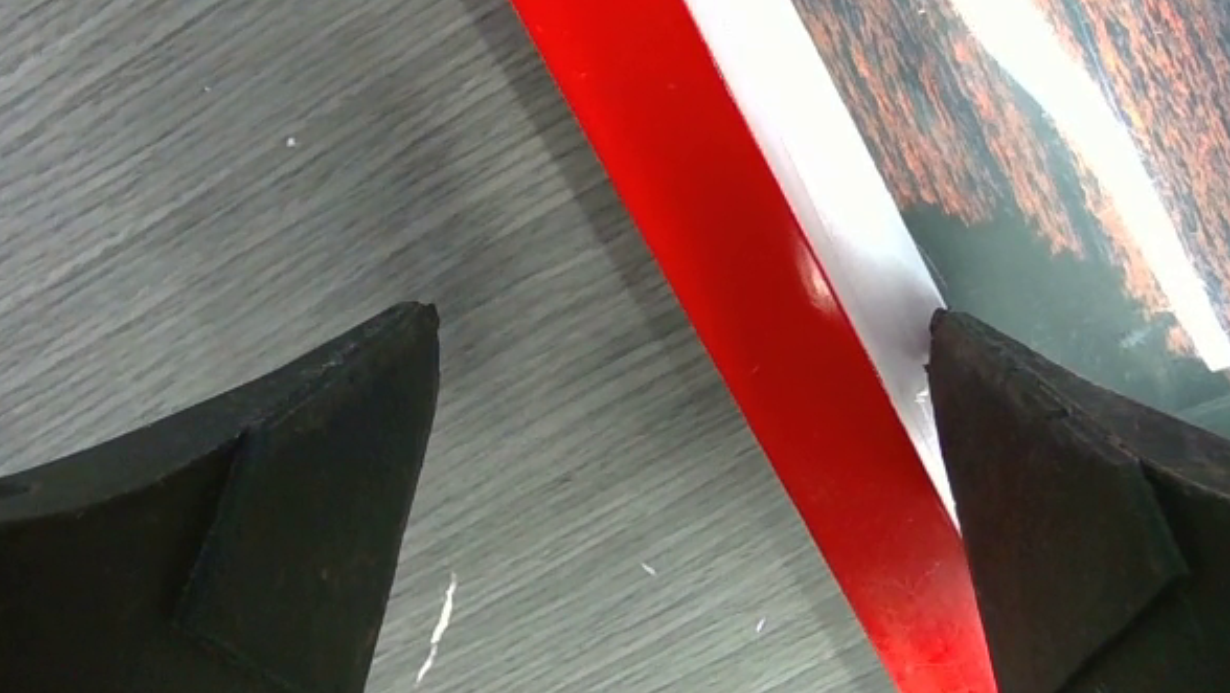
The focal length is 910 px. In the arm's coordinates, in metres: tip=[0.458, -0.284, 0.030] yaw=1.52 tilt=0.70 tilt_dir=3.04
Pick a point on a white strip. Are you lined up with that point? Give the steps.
White strip: pixel (810, 122)
Going straight down, the gripper lands at: (680, 313)
Offset right in the picture ≈ 0.021 m
Offset up in the picture ≈ 0.033 m
Picture right, in the arm's axes = (cos(yaw), sin(yaw)) = (cos(1.52), sin(1.52)) = (0.051, 0.999)
Picture up, in the arm's axes = (-sin(yaw), cos(yaw)) = (-0.999, 0.051)
Move = offset right × picture right + offset up × picture up = 0.021 × (0.051, 0.999) + 0.033 × (-0.999, 0.051) = (-0.032, 0.023) m
Goal = tip + move = (0.458, -0.284) + (-0.032, 0.023) = (0.426, -0.261) m
Distance to move = √((-0.032)² + 0.023²) = 0.039 m
Lined up (within 0.02 m)? 0.039 ≥ 0.02, so no
